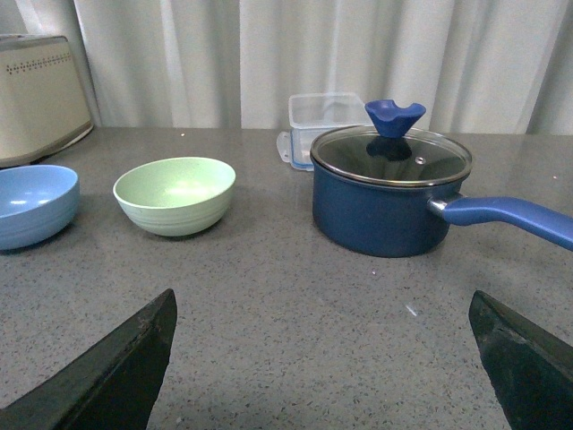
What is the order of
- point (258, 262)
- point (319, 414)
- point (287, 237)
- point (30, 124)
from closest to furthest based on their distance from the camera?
1. point (319, 414)
2. point (258, 262)
3. point (287, 237)
4. point (30, 124)

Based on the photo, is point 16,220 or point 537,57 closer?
point 16,220

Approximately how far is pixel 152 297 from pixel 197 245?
86mm

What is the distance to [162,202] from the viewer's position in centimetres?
44.9

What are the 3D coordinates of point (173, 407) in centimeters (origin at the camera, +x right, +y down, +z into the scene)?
(-7.5, 12.5, 23.4)

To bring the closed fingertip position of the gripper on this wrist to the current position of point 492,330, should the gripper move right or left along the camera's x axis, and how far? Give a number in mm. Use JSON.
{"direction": "right", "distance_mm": 44}

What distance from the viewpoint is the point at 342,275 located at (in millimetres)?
348

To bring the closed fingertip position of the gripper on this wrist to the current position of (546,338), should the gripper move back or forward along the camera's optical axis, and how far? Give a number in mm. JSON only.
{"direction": "back", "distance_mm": 22}

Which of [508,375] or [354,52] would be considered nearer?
[508,375]

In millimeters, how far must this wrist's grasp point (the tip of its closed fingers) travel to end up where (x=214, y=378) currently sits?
187

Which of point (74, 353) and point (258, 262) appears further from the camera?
point (258, 262)

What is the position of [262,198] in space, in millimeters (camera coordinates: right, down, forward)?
(-33, -28, 486)

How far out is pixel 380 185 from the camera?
0.324 meters

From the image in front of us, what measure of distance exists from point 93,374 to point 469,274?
358mm

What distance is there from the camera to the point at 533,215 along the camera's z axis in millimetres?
262

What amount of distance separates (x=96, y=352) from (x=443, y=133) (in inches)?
31.65

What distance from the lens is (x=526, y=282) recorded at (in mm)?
340

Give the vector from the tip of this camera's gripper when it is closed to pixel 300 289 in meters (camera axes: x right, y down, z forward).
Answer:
(0.005, 0.043, 0.230)

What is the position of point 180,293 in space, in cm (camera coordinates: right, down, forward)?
(-9.8, 6.8, 32.7)

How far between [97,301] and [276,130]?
0.517 meters

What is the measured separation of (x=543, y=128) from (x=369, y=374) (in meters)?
0.762

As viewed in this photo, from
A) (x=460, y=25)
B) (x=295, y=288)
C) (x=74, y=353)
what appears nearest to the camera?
(x=74, y=353)

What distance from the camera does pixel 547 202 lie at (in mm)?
485

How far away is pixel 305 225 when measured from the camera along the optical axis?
427 millimetres

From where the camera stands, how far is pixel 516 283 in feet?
1.111

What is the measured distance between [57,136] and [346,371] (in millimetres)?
635

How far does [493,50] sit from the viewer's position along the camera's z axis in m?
0.659
